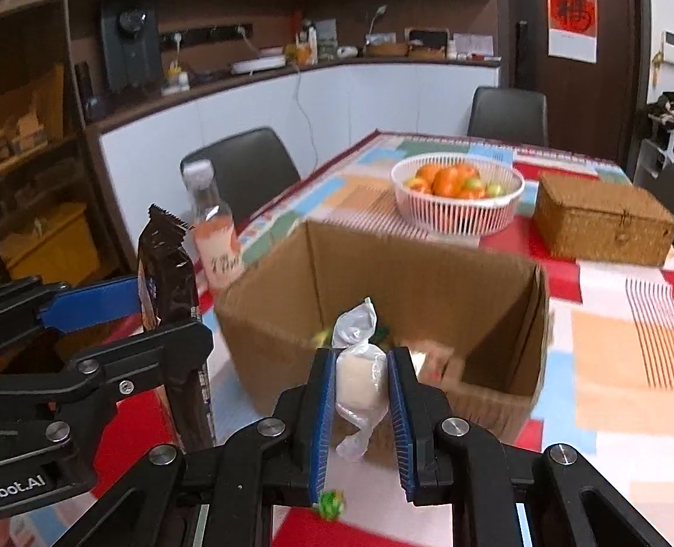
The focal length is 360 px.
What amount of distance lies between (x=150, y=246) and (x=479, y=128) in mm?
1703

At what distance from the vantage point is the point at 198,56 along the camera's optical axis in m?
1.441

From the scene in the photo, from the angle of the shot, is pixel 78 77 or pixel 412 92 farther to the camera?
pixel 412 92

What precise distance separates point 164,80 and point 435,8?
159.9 centimetres

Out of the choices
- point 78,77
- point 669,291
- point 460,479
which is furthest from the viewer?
point 78,77

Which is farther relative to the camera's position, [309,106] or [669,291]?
[309,106]

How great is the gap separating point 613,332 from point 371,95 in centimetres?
194.9

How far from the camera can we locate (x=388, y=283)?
1.152ft

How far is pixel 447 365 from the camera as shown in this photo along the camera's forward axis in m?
0.351

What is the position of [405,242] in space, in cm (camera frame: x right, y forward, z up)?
(6.1, 31.8, 2.7)

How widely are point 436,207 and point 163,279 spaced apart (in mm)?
514

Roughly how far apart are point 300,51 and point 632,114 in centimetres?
206.3

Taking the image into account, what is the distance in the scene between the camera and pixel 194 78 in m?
1.377

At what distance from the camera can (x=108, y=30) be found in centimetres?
92.8

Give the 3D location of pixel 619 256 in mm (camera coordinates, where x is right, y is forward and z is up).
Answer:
(471, 470, 25)

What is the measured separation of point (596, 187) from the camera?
51.7 centimetres

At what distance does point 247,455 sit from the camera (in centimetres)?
6.8

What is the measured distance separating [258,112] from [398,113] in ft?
3.091

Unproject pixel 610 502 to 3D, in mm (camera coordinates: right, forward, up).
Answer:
(52, 44, -46)

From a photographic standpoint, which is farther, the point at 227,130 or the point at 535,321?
the point at 227,130

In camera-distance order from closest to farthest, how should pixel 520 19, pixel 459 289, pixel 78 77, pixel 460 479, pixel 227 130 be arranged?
pixel 460 479 → pixel 459 289 → pixel 78 77 → pixel 227 130 → pixel 520 19

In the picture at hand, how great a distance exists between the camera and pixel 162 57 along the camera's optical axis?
1.260 meters

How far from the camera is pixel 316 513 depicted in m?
0.258
